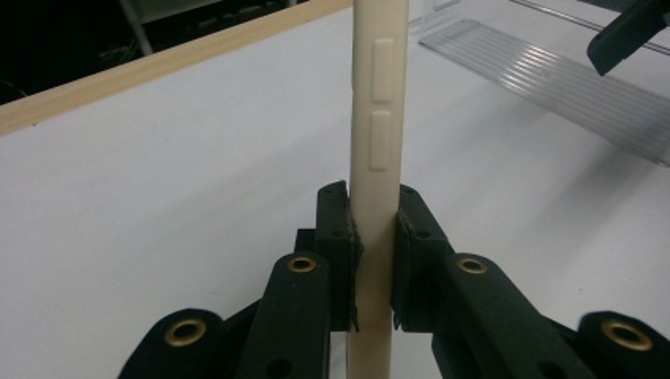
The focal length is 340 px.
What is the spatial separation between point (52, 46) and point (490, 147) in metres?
1.396

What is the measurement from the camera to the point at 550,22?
409 mm

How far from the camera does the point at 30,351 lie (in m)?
0.177

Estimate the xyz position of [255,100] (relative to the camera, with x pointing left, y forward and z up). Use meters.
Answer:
(0.074, 0.316, 0.083)

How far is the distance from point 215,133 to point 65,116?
5.65 inches

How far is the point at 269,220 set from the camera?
0.749 feet

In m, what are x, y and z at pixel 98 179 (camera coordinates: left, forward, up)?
(0.176, 0.254, 0.008)

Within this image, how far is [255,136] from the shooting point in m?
0.284

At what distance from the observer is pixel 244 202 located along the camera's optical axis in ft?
0.782

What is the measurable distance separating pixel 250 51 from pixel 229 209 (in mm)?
218

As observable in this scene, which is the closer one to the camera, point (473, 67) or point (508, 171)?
point (508, 171)

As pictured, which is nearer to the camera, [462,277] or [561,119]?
[462,277]

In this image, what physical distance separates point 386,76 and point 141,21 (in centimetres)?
169.2

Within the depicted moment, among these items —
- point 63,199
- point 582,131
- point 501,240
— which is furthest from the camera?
point 582,131

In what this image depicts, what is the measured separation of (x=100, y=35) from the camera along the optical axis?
1244 mm

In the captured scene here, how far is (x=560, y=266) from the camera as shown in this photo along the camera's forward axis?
20.4 cm

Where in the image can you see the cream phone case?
(378, 158)

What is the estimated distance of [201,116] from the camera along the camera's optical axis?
0.302 metres
